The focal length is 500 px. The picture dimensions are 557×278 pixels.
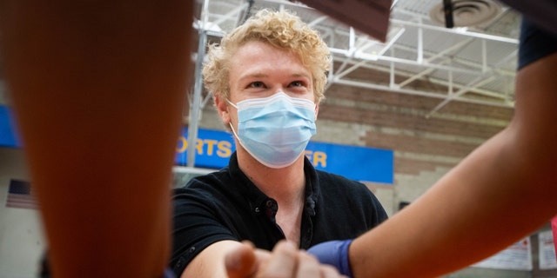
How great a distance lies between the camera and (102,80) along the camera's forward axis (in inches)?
13.9

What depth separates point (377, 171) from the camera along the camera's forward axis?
6949 mm

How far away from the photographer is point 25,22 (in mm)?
344

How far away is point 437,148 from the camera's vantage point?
28.9 feet

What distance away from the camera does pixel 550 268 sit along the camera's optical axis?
8273mm

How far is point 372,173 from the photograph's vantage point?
22.7 ft

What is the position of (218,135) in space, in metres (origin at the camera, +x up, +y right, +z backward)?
(0.05, -0.80, -6.65)

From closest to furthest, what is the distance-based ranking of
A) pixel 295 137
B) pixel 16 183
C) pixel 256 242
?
pixel 256 242 < pixel 295 137 < pixel 16 183

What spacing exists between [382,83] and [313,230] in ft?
26.0

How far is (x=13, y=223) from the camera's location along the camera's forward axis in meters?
6.96

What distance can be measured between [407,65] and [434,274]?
8429 mm

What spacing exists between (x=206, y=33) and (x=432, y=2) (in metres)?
4.09

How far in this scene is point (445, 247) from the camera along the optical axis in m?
0.67

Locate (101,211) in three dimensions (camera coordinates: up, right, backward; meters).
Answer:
(-0.05, -0.13, -0.38)

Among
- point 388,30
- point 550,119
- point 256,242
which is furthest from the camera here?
point 256,242

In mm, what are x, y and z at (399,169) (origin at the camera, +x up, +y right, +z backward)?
(-525, 2063, -8508)

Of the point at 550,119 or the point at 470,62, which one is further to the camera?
the point at 470,62

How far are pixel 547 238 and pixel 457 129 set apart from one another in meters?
2.34

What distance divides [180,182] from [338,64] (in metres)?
6.36

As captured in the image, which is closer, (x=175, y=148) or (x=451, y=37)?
(x=175, y=148)

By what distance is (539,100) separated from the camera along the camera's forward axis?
0.60m

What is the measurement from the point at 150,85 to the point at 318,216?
1.05m

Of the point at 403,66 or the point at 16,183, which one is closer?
the point at 16,183
